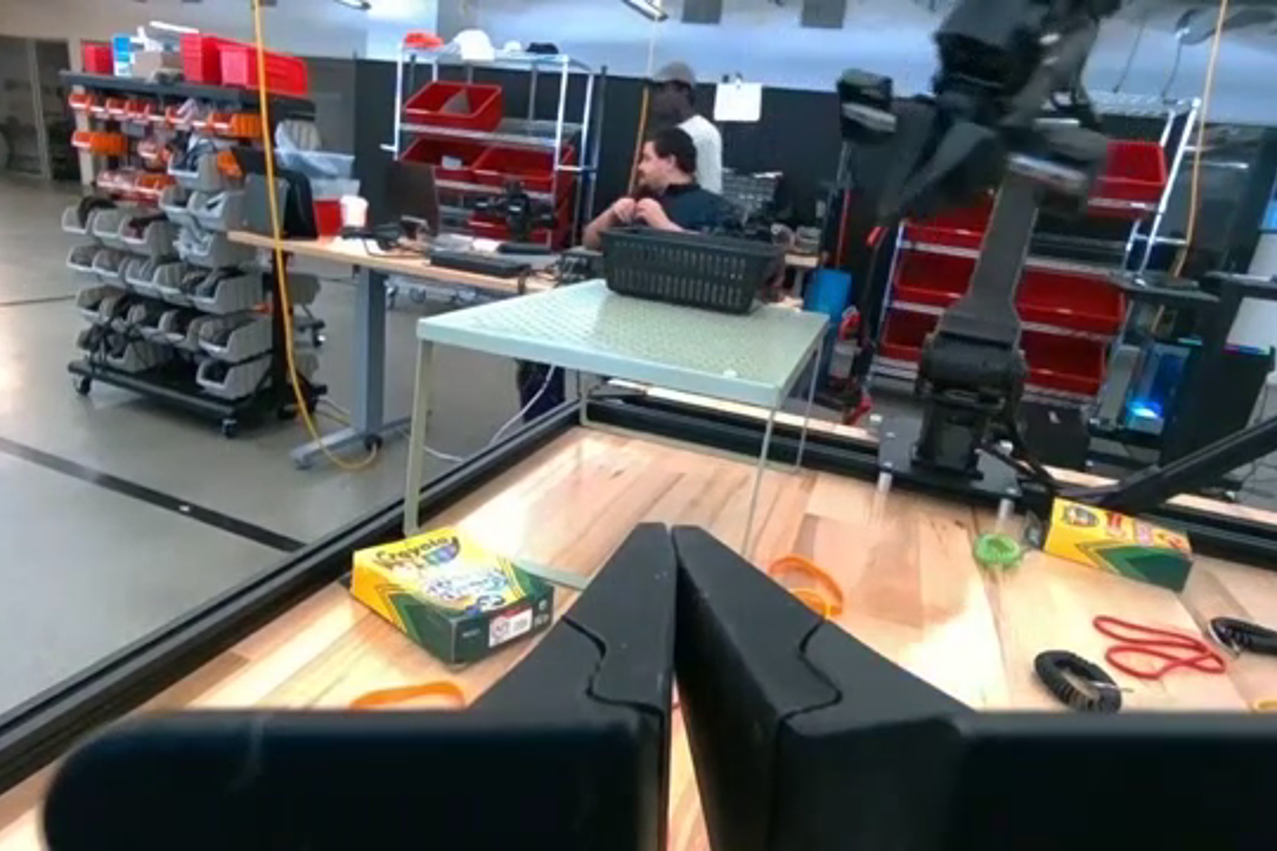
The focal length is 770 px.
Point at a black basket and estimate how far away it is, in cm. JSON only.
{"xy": [694, 270], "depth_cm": 63.5}
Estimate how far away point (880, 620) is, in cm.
49.3
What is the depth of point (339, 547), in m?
0.473
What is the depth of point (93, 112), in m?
2.848
